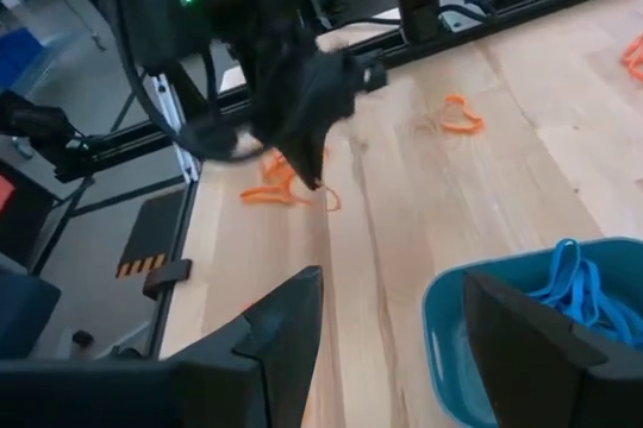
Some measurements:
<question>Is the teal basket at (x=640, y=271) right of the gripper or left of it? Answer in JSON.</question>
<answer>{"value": "right"}</answer>
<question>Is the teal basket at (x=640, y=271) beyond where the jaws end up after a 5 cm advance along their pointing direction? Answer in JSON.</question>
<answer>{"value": true}</answer>
